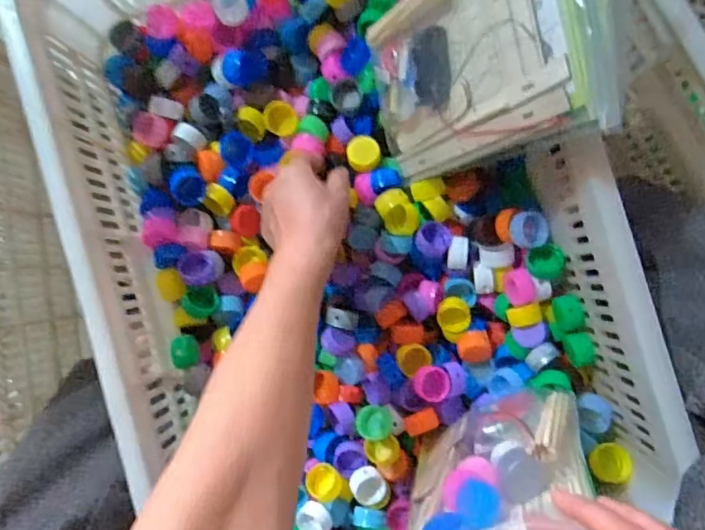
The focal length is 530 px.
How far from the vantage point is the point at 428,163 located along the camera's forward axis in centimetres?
49.7

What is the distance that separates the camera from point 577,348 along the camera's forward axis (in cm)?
49.2

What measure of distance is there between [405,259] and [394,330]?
0.239 ft

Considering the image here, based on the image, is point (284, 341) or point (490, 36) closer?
point (284, 341)

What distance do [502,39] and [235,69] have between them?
0.268 metres

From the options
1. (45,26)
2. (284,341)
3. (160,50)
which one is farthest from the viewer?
(160,50)

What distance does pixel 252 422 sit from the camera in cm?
30.4

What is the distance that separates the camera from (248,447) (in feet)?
0.965

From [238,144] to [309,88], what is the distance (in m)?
0.094

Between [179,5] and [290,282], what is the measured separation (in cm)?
33.1

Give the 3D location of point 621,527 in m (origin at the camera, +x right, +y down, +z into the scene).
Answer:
(0.144, 0.141, 0.285)

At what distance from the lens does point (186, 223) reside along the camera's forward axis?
540 millimetres

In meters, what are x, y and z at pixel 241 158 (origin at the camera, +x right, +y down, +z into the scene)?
(-0.113, -0.108, 0.540)

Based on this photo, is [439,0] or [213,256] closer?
[439,0]

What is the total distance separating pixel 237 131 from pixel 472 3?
0.841ft

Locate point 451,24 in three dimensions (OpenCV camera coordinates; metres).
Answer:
(0.079, -0.193, 0.427)

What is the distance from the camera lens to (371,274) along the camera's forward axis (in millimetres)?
548

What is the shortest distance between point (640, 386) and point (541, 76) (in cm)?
24.4

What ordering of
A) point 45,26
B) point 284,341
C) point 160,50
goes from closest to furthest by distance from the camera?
point 284,341, point 45,26, point 160,50

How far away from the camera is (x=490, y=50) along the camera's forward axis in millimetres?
397

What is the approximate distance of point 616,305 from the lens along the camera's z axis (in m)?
0.410

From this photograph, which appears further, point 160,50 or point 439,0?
point 160,50

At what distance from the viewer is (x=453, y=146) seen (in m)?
0.474
